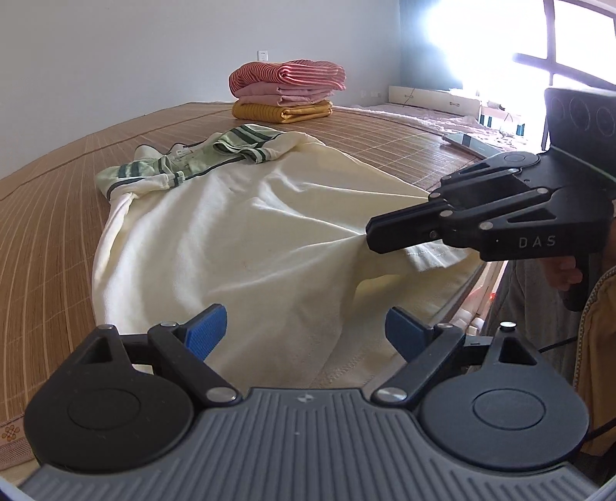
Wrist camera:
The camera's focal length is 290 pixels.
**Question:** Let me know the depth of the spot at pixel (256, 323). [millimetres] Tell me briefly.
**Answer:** Close to 161 millimetres.

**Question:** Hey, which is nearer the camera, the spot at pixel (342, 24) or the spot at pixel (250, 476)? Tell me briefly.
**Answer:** Should be the spot at pixel (250, 476).

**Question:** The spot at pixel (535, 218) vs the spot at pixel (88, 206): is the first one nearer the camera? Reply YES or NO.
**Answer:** YES

